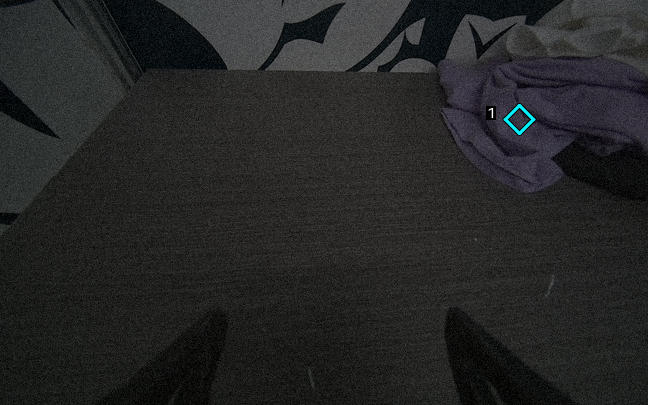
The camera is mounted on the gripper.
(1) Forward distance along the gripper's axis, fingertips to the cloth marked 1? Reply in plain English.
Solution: Around 19.0 cm forward.
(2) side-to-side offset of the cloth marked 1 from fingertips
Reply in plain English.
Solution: 20.7 cm right or so.
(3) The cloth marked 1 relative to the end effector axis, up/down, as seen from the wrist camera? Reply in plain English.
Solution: Approximately 4.5 cm up.
